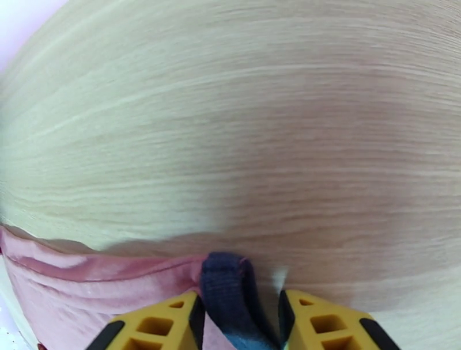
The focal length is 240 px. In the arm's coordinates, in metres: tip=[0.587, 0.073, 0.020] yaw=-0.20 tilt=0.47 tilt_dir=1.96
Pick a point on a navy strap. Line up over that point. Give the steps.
Navy strap: pixel (227, 283)
Going straight down, the gripper lands at: (243, 301)
Offset right in the picture ~ -0.004 m
Offset up in the picture ~ 0.011 m
Picture right, in the arm's axes = (cos(yaw), sin(yaw)) = (cos(-0.20), sin(-0.20)) = (0.980, -0.199)
Picture up, in the arm's axes = (-sin(yaw), cos(yaw)) = (0.199, 0.980)
Move = offset right * picture right + offset up * picture up = -0.004 * (0.980, -0.199) + 0.011 * (0.199, 0.980) = (-0.002, 0.012) m
New position = tip + move = (0.587, 0.073) + (-0.002, 0.012) = (0.585, 0.085) m
Distance to move = sqrt((-0.002)**2 + 0.012**2) = 0.012 m
Lined up before the move (within 0.02 m)? 0.012 < 0.02, so yes
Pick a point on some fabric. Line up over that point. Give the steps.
Fabric: pixel (69, 294)
Going straight down, the gripper lands at: (243, 301)
Offset right in the picture ~ -0.151 m
Offset up in the picture ~ -0.048 m, ignoring height (the point only appears above the landing spot because of the viewpoint)
Picture right, in the arm's axes = (cos(yaw), sin(yaw)) = (cos(-0.20), sin(-0.20)) = (0.980, -0.199)
Picture up, in the arm's axes = (-sin(yaw), cos(yaw)) = (0.199, 0.980)
Move = offset right * picture right + offset up * picture up = -0.151 * (0.980, -0.199) + (-0.048) * (0.199, 0.980) = (-0.158, -0.017) m
New position = tip + move = (0.587, 0.073) + (-0.158, -0.017) = (0.429, 0.056) m
Distance to move = sqrt((-0.158)**2 + (-0.017)**2) = 0.159 m
Lined up before the move (within 0.02 m)? 0.159 >= 0.02, so no
